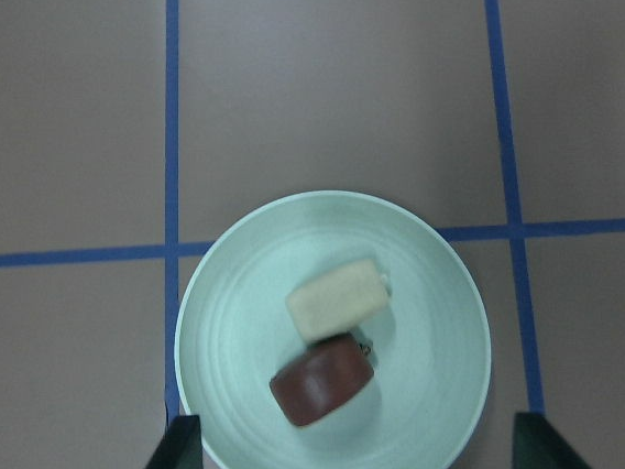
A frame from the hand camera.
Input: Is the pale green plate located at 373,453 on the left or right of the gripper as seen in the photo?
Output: right
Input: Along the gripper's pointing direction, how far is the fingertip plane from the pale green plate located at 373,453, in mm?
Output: 161
